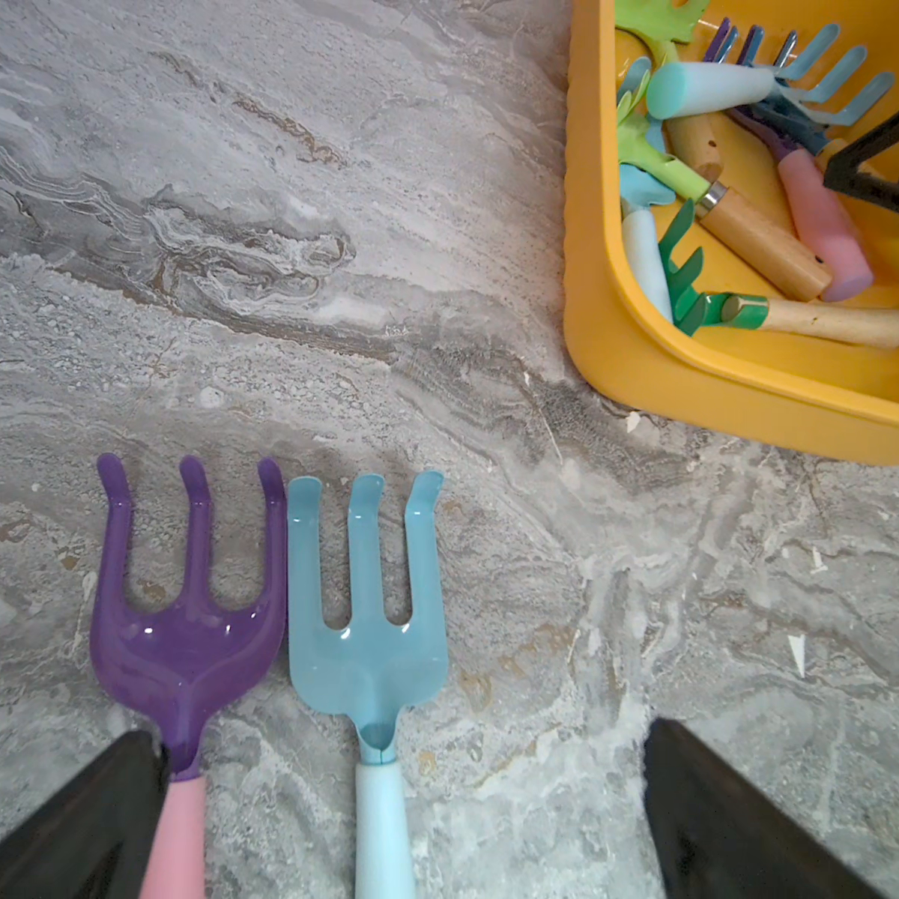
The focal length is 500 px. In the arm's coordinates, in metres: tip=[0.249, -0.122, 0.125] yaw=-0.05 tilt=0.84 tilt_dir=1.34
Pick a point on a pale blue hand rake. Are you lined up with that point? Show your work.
Pale blue hand rake: at (365, 669)
Spot straight below the gripper: (346, 702)
Error right in the image ≈ 0.006 m
Error up in the image ≈ 0.011 m
Image right, in the arm's axes = (cos(yaw), sin(yaw)) = (cos(-0.05), sin(-0.05)) = (0.999, -0.050)
Image up, in the arm's axes = (-sin(yaw), cos(yaw)) = (0.050, 0.999)
Move = error right × image right + error up × image up = 0.006 × (0.999, -0.050) + 0.011 × (0.050, 0.999) = (0.007, 0.011) m
Target = tip + move = (0.249, -0.122) + (0.007, 0.011) = (0.256, -0.111) m
Distance to move = √(0.007² + 0.011²) = 0.013 m
Lined up (within 0.02 m)? 0.013 < 0.02, so yes
